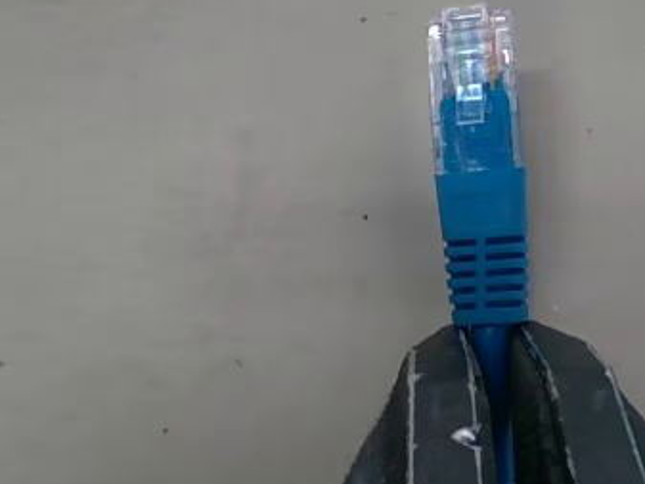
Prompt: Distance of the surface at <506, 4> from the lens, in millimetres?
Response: about 114 millimetres

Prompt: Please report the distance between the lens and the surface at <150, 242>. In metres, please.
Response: about 0.11 metres

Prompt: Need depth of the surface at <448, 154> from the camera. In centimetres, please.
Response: about 10 centimetres

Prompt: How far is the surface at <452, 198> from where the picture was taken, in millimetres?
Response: about 93 millimetres

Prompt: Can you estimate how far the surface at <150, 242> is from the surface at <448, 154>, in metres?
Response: about 0.04 metres

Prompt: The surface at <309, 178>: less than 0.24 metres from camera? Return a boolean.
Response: true

